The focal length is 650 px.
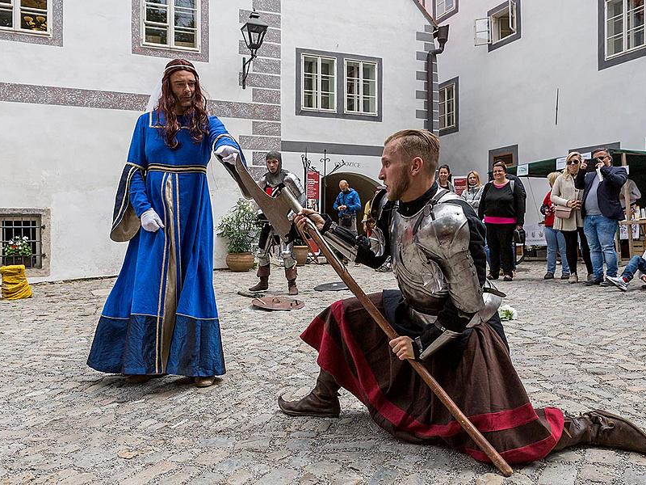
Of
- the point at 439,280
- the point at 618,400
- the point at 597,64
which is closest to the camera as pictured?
the point at 439,280

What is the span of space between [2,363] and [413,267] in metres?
3.48

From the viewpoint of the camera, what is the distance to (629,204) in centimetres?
1005

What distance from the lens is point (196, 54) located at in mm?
12014

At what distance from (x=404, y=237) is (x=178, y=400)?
68.6 inches

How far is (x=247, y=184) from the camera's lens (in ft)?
11.0

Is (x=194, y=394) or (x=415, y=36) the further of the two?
(x=415, y=36)

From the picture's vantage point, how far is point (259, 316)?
21.7ft

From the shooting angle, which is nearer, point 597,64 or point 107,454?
point 107,454

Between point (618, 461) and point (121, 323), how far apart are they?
8.89ft

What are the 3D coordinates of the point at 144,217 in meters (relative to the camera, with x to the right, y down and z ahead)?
(-1.02, -0.15, 3.72)

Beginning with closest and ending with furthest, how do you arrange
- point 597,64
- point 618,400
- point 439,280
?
point 439,280, point 618,400, point 597,64

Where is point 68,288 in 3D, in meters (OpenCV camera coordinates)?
(-3.91, 0.70, 10.00)

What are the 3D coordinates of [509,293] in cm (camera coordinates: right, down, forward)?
(239, 66, 826)

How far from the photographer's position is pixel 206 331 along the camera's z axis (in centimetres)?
380

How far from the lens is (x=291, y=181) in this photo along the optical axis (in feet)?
19.7

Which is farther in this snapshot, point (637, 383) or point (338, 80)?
point (338, 80)

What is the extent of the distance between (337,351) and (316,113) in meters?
12.1

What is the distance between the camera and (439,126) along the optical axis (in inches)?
760

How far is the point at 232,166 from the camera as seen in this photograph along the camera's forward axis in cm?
360

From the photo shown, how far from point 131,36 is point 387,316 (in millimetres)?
10137

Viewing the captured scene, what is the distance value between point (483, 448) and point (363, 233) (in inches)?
491

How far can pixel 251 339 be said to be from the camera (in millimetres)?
5412
